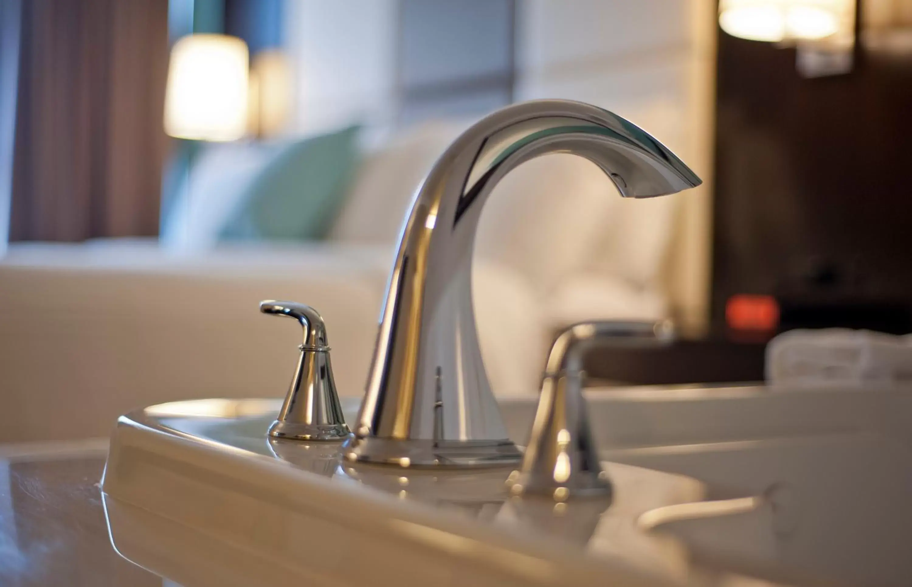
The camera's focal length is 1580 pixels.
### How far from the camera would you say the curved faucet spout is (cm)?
90.3 centimeters.

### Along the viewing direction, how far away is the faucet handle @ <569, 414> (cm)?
86.7 centimeters.

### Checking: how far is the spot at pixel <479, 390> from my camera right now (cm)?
90.6 centimeters.

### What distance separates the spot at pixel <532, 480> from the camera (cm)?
87.1 centimeters.

